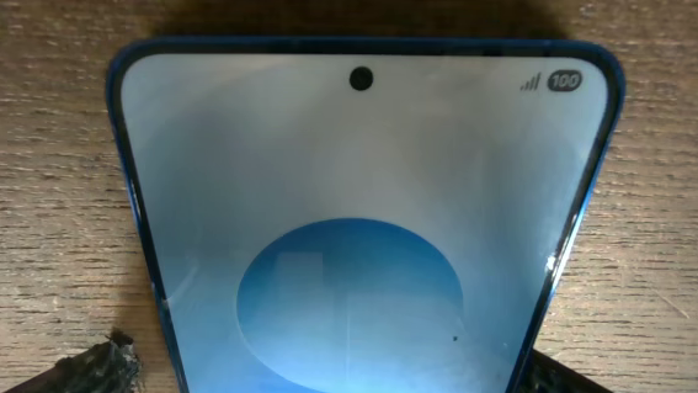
In my own camera frame, to point at the phone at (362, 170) I have to go up.
